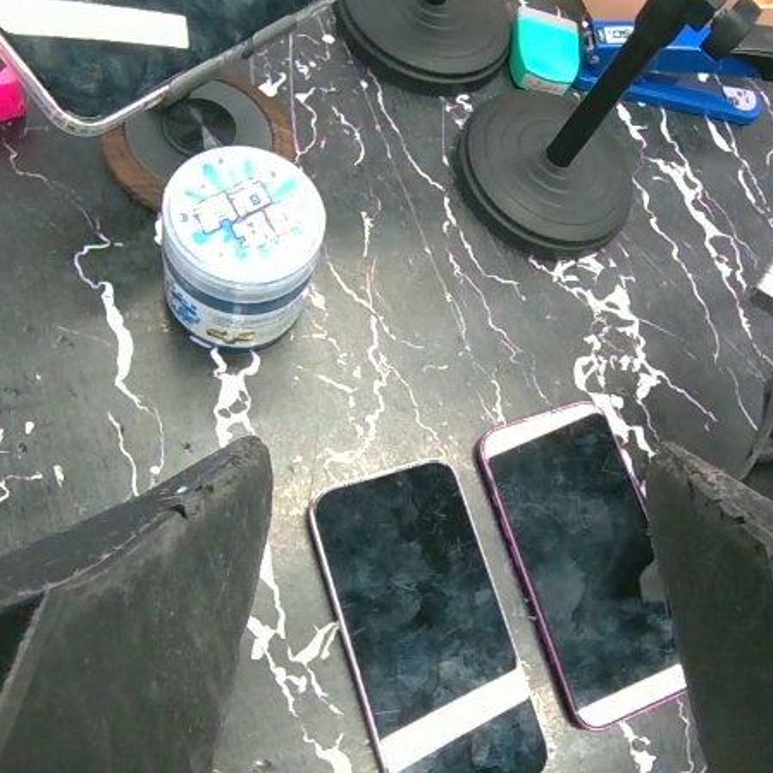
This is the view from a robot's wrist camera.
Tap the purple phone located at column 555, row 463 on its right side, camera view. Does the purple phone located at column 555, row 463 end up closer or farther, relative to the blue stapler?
Farther.
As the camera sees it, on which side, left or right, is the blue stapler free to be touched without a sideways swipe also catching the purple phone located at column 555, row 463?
Right.
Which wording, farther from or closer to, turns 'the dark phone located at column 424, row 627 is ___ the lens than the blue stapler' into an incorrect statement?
Farther from.
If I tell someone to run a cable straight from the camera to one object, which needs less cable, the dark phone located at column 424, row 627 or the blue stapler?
The dark phone.
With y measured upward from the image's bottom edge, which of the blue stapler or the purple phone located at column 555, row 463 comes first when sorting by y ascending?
The purple phone.
